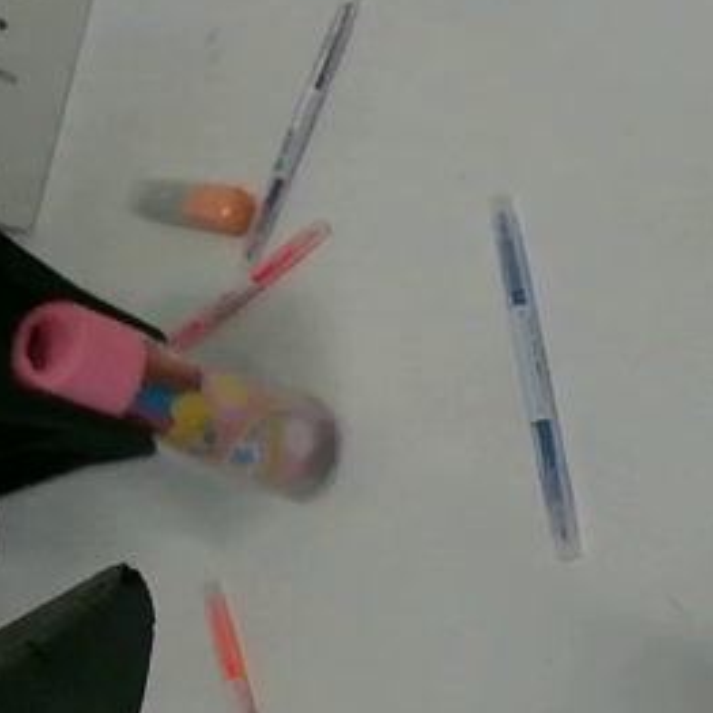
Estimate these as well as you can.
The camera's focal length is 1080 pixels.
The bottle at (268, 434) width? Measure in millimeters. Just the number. 34
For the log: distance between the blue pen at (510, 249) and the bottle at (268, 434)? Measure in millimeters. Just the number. 129
